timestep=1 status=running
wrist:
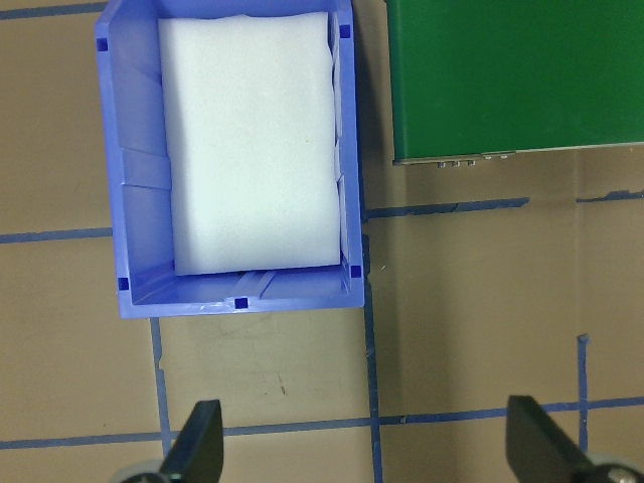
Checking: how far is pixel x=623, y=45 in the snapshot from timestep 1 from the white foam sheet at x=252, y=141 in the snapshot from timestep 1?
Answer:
Approximately 362 mm.
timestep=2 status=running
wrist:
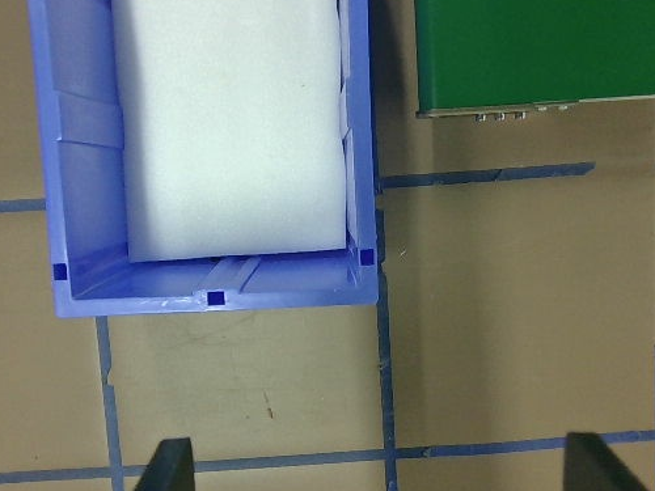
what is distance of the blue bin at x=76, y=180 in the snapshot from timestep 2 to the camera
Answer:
Approximately 396 mm.
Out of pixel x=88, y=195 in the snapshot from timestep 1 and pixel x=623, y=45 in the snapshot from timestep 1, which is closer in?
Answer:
Pixel x=623, y=45 in the snapshot from timestep 1.
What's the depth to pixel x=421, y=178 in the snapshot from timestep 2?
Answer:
Approximately 510 mm.
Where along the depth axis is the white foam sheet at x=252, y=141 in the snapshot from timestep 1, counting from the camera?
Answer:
Approximately 476 mm.
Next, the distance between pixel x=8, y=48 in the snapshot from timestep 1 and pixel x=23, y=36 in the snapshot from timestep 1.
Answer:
Approximately 21 mm.
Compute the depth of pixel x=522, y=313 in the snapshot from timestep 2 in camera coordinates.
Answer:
Approximately 525 mm.
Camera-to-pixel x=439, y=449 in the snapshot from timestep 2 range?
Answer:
Approximately 542 mm.
